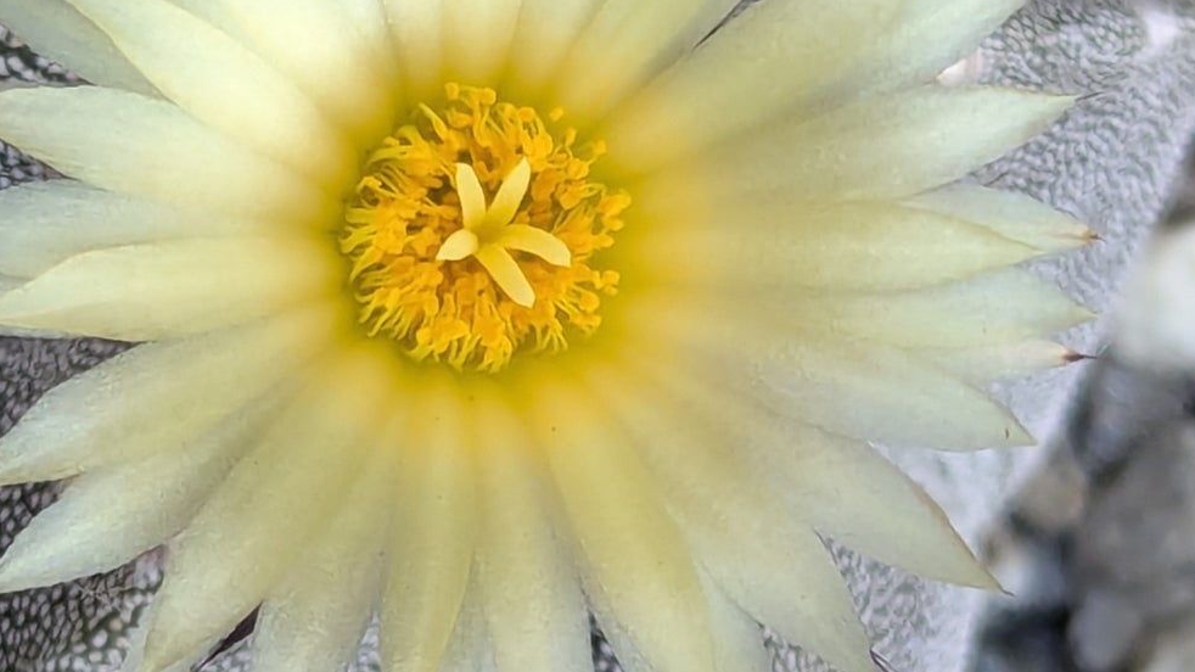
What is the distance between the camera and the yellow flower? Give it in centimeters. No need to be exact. approximately 14 cm
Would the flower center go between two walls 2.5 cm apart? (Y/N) Y
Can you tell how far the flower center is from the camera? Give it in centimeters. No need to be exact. approximately 14 cm
